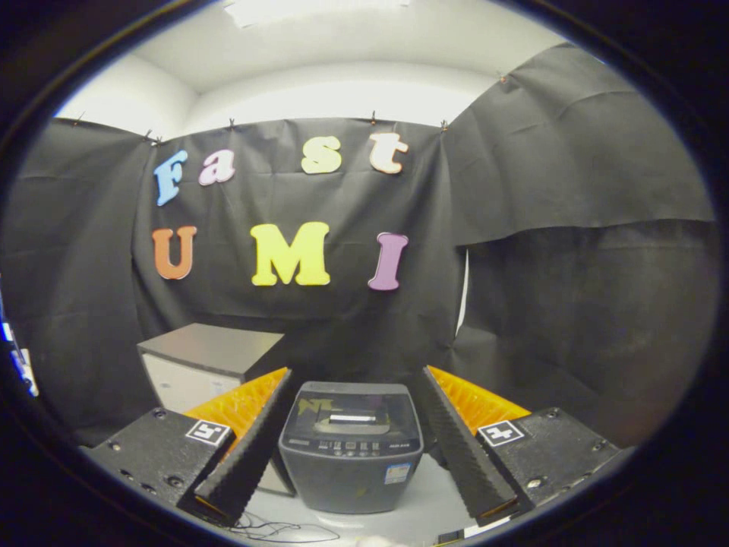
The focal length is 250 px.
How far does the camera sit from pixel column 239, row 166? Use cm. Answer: roughly 101.2 cm
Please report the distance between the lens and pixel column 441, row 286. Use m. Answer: roughly 1.083 m
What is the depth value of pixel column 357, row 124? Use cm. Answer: roughly 105.9 cm
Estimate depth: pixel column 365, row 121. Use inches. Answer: roughly 41.8 in
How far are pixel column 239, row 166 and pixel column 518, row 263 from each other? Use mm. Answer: roughly 1333 mm
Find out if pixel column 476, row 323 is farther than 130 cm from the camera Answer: no
